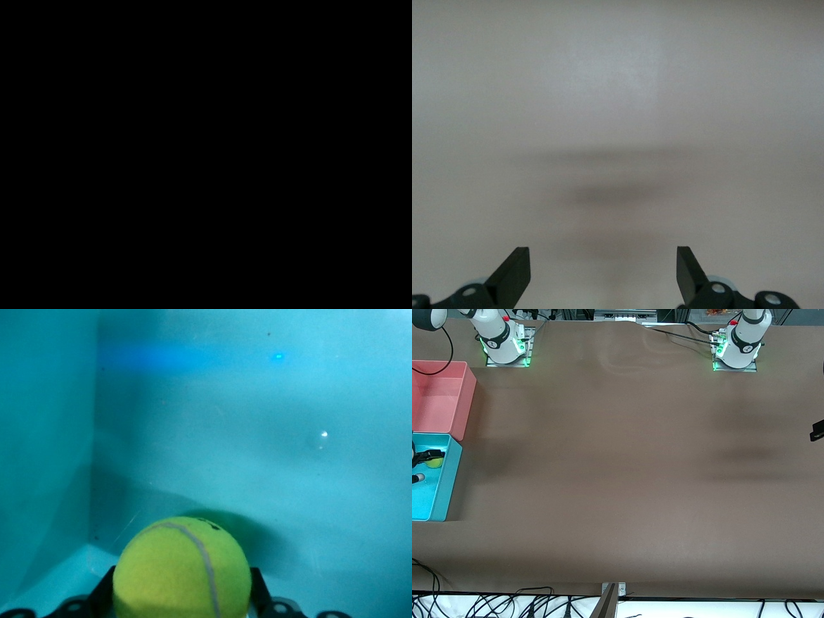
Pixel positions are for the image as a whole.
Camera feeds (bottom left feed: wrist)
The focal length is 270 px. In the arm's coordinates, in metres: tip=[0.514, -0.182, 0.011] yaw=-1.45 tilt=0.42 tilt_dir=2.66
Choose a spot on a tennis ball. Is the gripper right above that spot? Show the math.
Tennis ball: pixel (181, 580)
Spot straight below the gripper: (191, 566)
Error right in the picture ≈ 0.011 m (measured parallel to the ground, though from here the point appears left of the landing spot)
Error up in the picture ≈ 0.040 m (measured parallel to the ground, though from here the point appears below the landing spot)
Picture right, in the arm's axes = (cos(yaw), sin(yaw)) = (cos(-1.45), sin(-1.45)) = (0.121, -0.993)
Picture up, in the arm's axes = (-sin(yaw), cos(yaw)) = (0.993, 0.121)
Move = error right * picture right + error up * picture up = 0.011 * (0.121, -0.993) + 0.040 * (0.993, 0.121) = (0.041, -0.006) m
Target = tip + move = (0.514, -0.182) + (0.041, -0.006) = (0.555, -0.188) m
Distance to move = sqrt(0.041^2 + (-0.006)^2) = 0.041 m
Lined up (within 0.02 m)? 0.041 >= 0.02, so no
